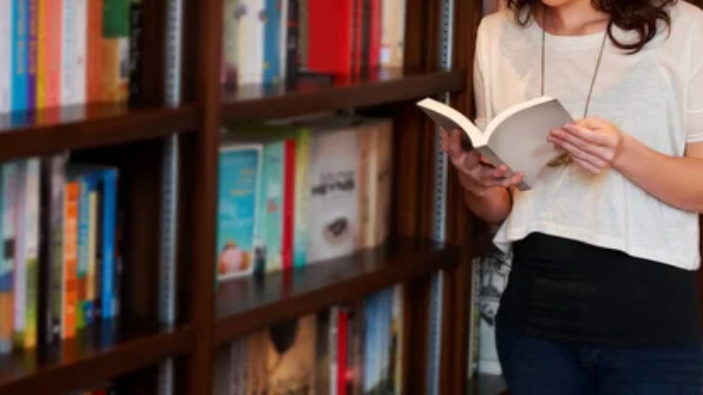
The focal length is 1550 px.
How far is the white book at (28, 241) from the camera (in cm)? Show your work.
Endpoints: (31, 158), (28, 348)
Actual size ≈ 28.5 cm
Apparent size = √((31 − 28)² + (348 − 158)²) = 190 px
Depth = focal length × actual size ÷ apparent size = 1550 × 28.5 ÷ 190 = 232.5 cm
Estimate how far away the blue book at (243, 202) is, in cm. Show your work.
Endpoints: (241, 143), (237, 277)
Actual size ≈ 23.7 cm
Apparent size = √((241 − 237)² + (277 − 143)²) = 134 px
Depth = focal length × actual size ÷ apparent size = 1550 × 23.7 ÷ 134 = 274.1 cm
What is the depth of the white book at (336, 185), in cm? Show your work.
Endpoints: (334, 126), (333, 259)
Actual size ≈ 25.4 cm
Apparent size = √((334 − 333)² + (259 − 126)²) = 133 px
Depth = focal length × actual size ÷ apparent size = 1550 × 25.4 ÷ 133 = 296.0 cm
